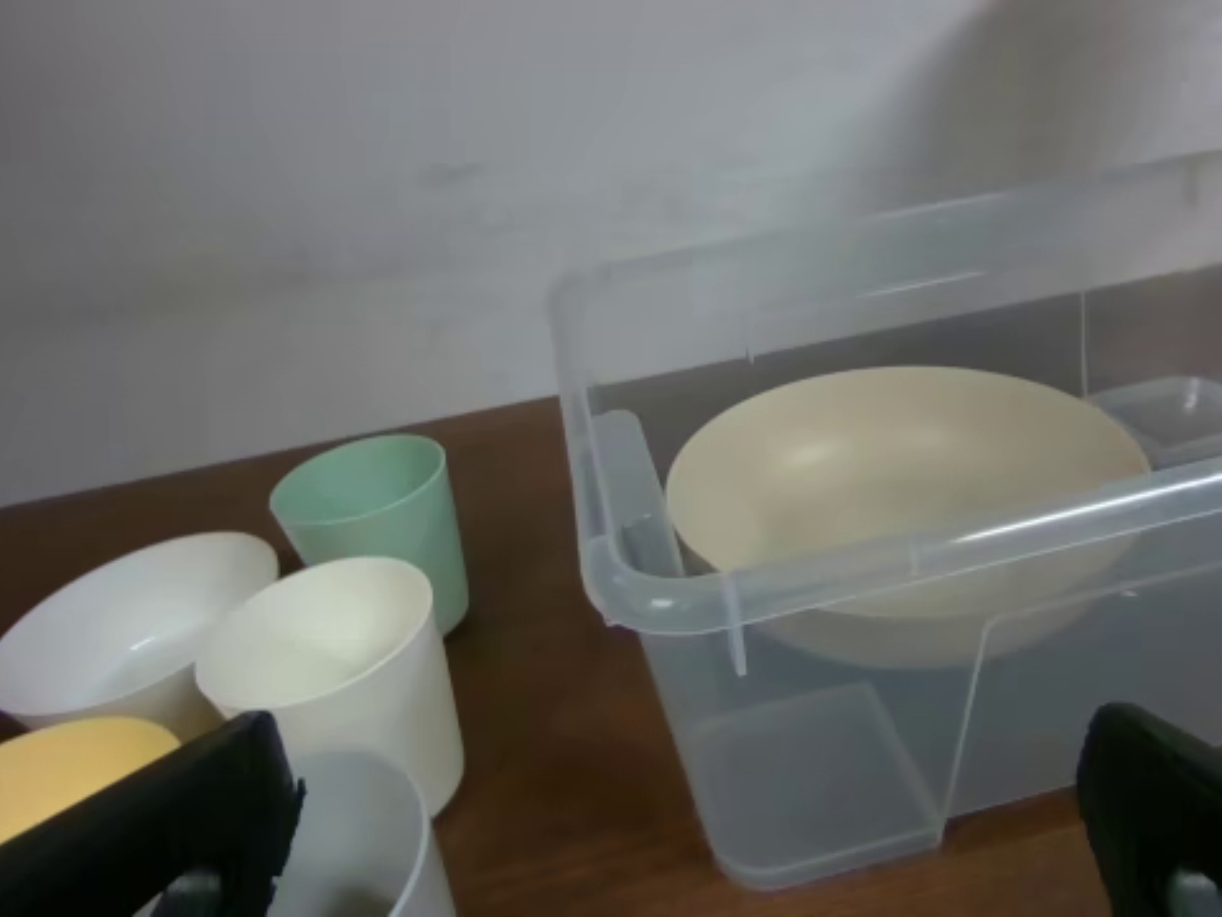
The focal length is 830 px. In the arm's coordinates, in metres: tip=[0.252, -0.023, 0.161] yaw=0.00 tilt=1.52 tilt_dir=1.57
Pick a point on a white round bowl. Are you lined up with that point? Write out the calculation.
White round bowl: pixel (95, 653)
Spot straight below the gripper: below the picture
Offset right in the picture ≈ -0.314 m
Offset up in the picture ≈ 0.236 m
Picture right, in the arm's axes = (cos(yaw), sin(yaw)) = (cos(0.00), sin(0.00)) = (1.000, 0.000)
Picture up, in the arm's axes = (-sin(yaw), cos(yaw)) = (0.000, 1.000)
Move = offset right × picture right + offset up × picture up = -0.314 × (1.000, 0.000) + 0.236 × (0.000, 1.000) = (-0.314, 0.236) m
Target = tip + move = (0.252, -0.023) + (-0.314, 0.236) = (-0.062, 0.213) m
Distance to move = √((-0.314)² + 0.236²) = 0.393 m
Lined up (within 0.02 m)? 0.393 ≥ 0.02, so no
